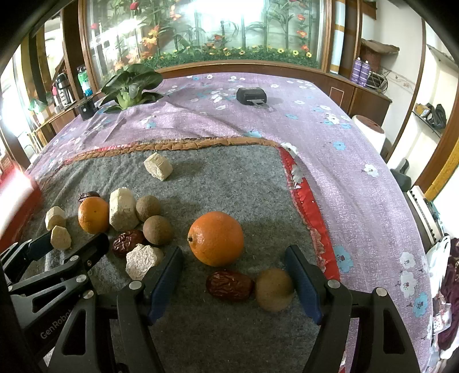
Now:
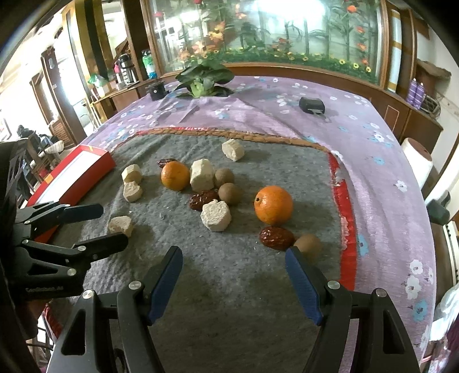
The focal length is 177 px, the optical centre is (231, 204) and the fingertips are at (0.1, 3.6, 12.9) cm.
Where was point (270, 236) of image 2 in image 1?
[220, 286]
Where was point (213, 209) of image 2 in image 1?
[139, 259]
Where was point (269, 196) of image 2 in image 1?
[205, 233]
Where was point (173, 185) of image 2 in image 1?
[93, 228]
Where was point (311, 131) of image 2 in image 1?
[254, 125]
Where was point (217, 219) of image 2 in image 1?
[146, 273]
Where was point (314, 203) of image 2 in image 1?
[272, 219]
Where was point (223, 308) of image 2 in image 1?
out of view
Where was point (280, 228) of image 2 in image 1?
[230, 274]
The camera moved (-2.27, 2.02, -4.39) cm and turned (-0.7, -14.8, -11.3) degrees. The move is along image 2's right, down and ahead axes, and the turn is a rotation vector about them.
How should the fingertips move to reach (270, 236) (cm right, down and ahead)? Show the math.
In image 1: (220, 286)
Lens distortion: small
Corrected for the turn = (220, 286) rotated by (0.7, 14.8, 11.3) degrees = (250, 285)
Disparity in y = 285 - 236 = 49 px
Pixels from centre = 285 - 204 = 81 px
Depth = (focal length * move down - pixels from centre * move ahead) / disparity = (177 * 2.02 - 81 * (-4.39)) / 49 = (357.54 - (-355.59)) / 49 = 713.13 / 49 = 14.6 cm
Right of the camera ~ 3.3 cm
Down from the camera ~ 2.8 cm
From the fingertips = (right, down, depth) - fingertips = (3.3, 2.8, 14.6) - (0.1, 3.6, 12.9) = (3.2, -0.8, 1.7) cm
If I closed now, would that point be between the fingertips? no
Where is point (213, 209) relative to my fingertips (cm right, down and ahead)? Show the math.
In image 1: (139, 259)
Lens distortion: too large to triangulate
Estimated depth ~ 15.7 cm
Right of the camera = (x - centre x) * depth / focal length = (213 - 231) * 15.7 / 177 = -1.6 cm
Down from the camera = (y - centre y) * depth / focal length = (209 - 204) * 15.7 / 177 = 0.4 cm
From the fingertips = (right, down, depth) - fingertips = (-1.6, 0.4, 15.7) - (0.1, 3.6, 12.9) = (-1.7, -3.2, 2.8) cm
If I closed now, would that point be between the fingertips? no
